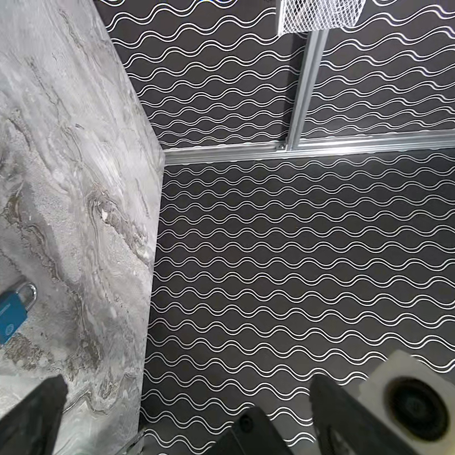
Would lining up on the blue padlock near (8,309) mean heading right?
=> No.
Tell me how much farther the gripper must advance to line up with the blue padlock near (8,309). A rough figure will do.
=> Something like 15cm.
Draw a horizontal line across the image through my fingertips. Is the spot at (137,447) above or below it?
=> In the image, the spot at (137,447) is below the fingertips.
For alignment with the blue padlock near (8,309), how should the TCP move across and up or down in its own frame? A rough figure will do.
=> Move the gripper 18cm left and 11cm down.
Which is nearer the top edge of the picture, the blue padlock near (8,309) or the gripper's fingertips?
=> The blue padlock near (8,309) is nearer the top of the picture than the gripper's fingertips.
